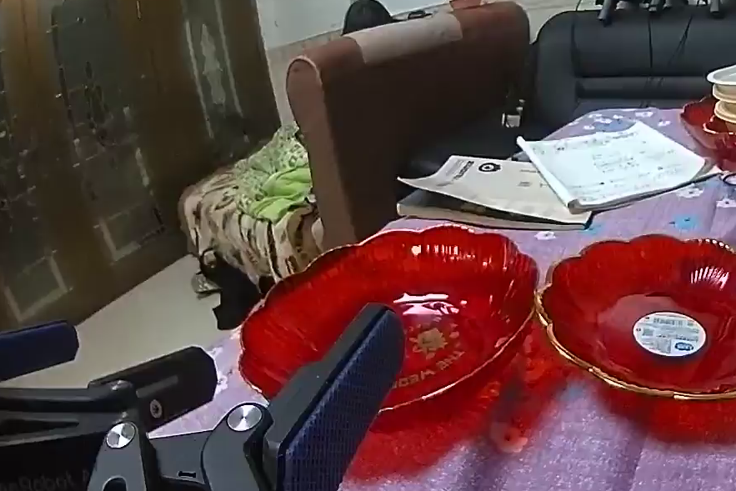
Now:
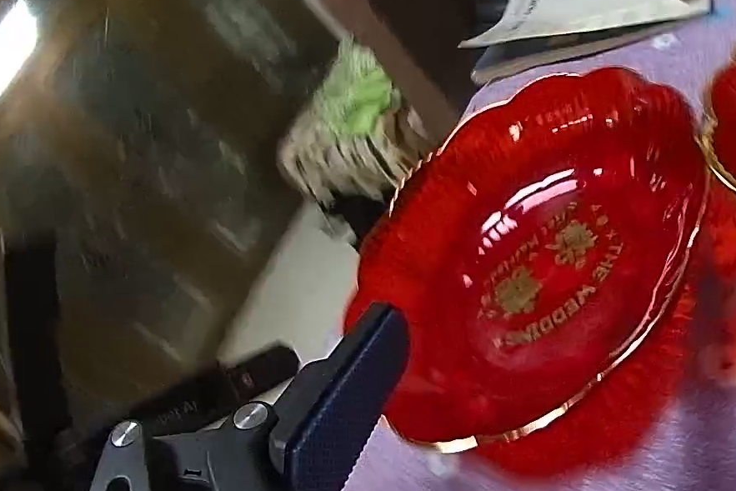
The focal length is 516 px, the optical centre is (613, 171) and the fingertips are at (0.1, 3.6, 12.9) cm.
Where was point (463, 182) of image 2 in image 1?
[365, 275]
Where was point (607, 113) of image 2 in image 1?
[484, 259]
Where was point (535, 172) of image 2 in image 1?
[420, 287]
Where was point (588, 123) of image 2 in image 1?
[469, 263]
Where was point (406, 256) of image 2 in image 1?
[301, 312]
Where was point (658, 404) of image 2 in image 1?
[453, 443]
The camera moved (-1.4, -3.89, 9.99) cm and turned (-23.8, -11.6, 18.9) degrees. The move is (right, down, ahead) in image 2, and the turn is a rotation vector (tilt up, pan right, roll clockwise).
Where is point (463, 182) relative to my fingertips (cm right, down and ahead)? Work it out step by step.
In image 1: (365, 275)
Lens distortion: too large to triangulate
Depth by eye ≈ 28.3 cm
Right of the camera ≈ -8.5 cm
Down from the camera ≈ 0.6 cm
From the fingertips = (right, down, depth) - fingertips = (-8.5, 0.6, 28.3) - (0.1, 3.6, 12.9) = (-8.6, -3.0, 15.4) cm
Between the fingers? no
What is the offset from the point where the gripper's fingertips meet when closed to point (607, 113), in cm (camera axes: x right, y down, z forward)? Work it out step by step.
In image 1: (484, 259)
Lens distortion: too large to triangulate
Depth by eye ≈ 26.4 cm
Right of the camera = (x - centre x) · depth / focal length = (607 - 613) · 26.4 / 516 = -0.3 cm
Down from the camera = (y - centre y) · depth / focal length = (113 - 171) · 26.4 / 516 = -3.0 cm
From the fingertips = (right, down, depth) - fingertips = (-0.3, -3.0, 26.4) - (0.1, 3.6, 12.9) = (-0.4, -6.6, 13.5) cm
Between the fingers? no
